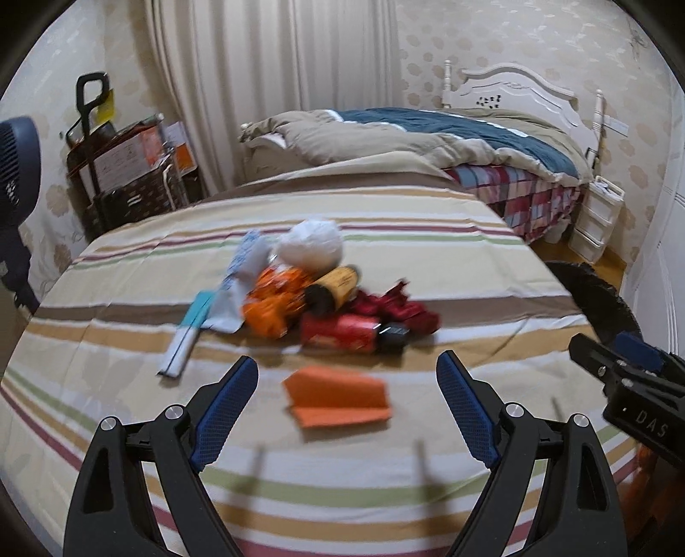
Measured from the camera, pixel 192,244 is 304 mm away.
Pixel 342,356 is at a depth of 175 mm.
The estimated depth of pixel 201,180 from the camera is 1575 mm.
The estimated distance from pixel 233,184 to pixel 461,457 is 2109 mm.
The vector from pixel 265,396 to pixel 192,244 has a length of 249 mm.
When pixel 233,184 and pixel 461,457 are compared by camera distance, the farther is pixel 233,184.
